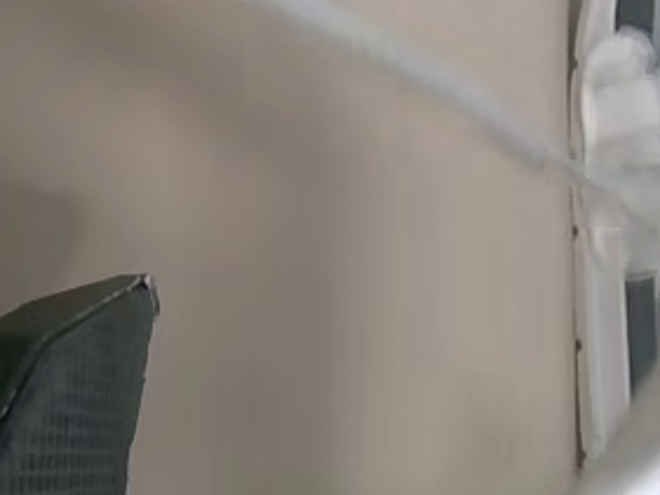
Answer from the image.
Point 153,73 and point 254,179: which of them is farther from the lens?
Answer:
Point 254,179
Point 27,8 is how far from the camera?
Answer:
4.1 inches
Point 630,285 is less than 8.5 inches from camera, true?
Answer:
No
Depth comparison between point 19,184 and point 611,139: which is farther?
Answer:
Point 611,139
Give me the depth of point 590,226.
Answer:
15.7 inches
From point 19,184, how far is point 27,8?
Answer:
0.8 inches
